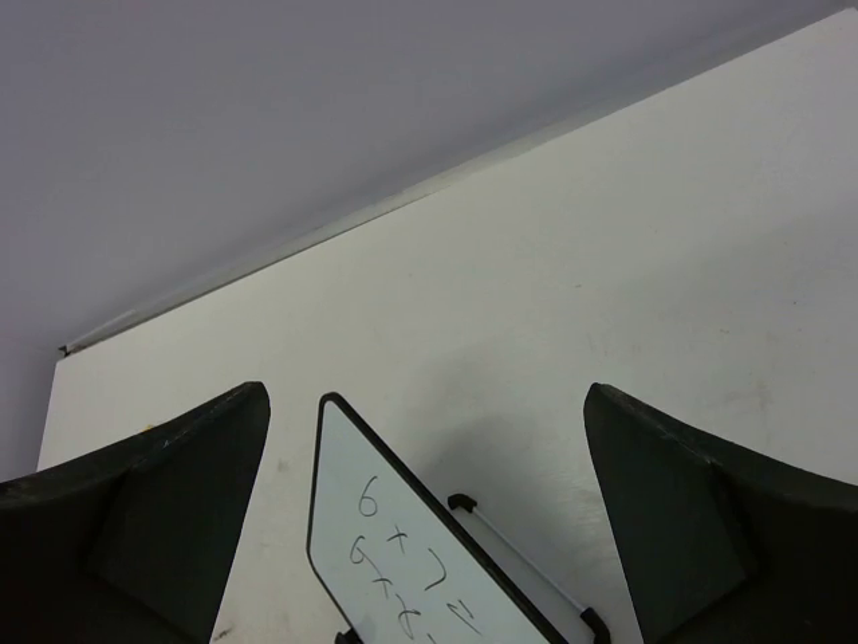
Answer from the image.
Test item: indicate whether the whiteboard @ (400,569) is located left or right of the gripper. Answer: left
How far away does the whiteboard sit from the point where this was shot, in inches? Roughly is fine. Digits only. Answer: 14
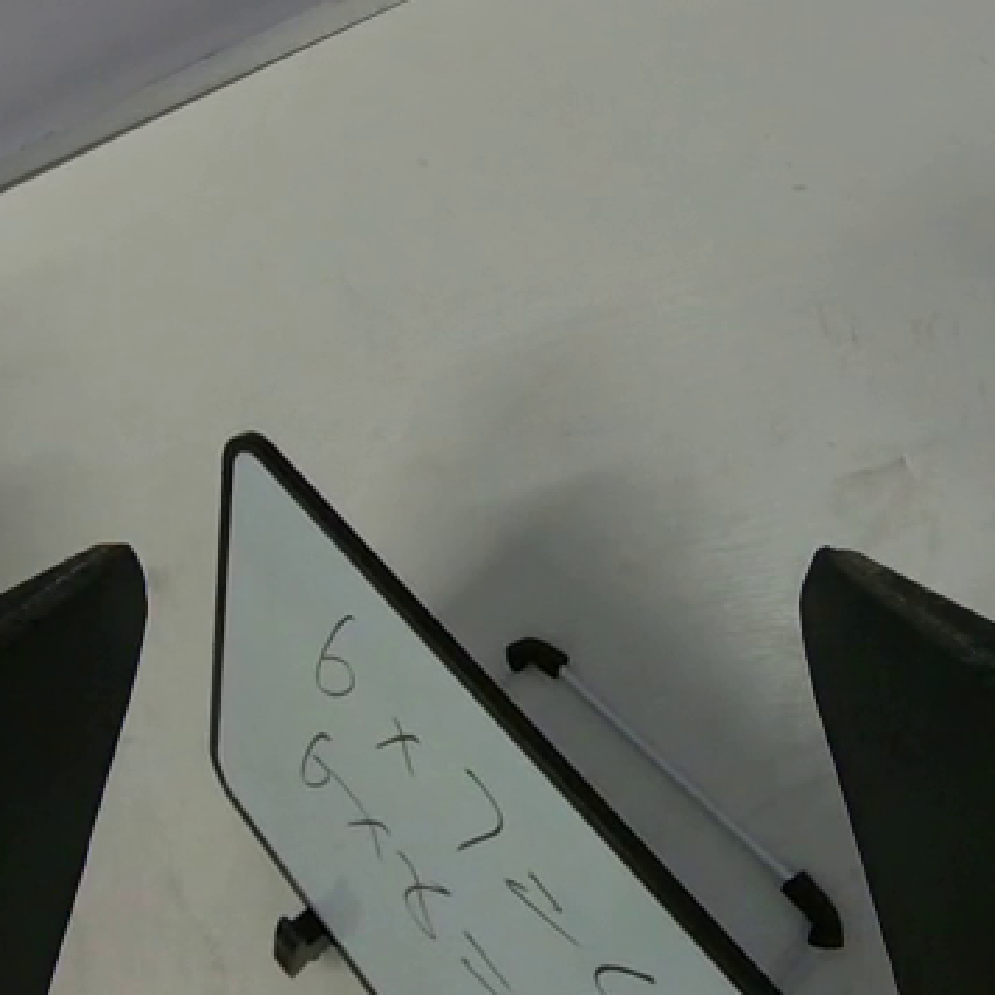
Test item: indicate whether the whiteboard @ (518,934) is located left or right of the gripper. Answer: right
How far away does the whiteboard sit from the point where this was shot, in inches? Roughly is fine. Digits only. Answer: 12
